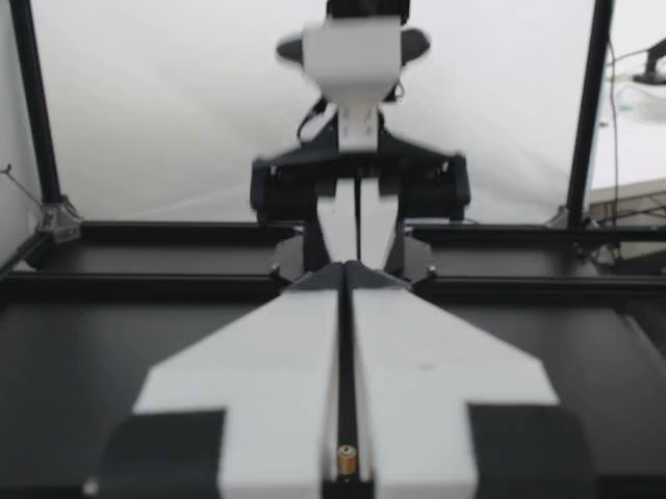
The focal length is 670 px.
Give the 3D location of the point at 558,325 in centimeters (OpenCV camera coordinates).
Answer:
(21.9, 8.6, 71.1)

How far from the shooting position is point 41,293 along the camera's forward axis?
773mm

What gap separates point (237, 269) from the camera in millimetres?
832

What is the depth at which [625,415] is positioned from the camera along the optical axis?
57.9cm

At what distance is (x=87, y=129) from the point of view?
933mm

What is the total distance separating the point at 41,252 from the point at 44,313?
16.5 cm

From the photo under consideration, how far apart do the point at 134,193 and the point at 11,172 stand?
165 mm

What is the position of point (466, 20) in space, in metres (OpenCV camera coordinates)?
(0.148, -0.296, 0.868)

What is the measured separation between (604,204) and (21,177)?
863mm

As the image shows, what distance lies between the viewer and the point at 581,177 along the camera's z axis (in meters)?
0.930

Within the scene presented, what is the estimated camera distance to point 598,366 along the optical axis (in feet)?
2.116

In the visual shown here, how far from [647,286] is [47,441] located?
2.115 feet

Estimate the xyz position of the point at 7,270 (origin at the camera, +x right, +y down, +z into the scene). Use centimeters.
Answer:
(-42.0, 3.1, 80.5)

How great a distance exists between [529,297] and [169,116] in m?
0.544

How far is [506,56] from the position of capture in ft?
2.910

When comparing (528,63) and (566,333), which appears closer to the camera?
(566,333)

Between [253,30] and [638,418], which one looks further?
[253,30]

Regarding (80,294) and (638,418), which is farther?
(80,294)

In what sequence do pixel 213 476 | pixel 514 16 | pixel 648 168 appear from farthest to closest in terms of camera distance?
1. pixel 648 168
2. pixel 514 16
3. pixel 213 476

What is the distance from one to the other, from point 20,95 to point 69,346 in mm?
405

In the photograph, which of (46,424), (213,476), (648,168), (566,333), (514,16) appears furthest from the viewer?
(648,168)

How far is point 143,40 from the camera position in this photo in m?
0.884

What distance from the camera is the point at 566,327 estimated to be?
70.6 cm
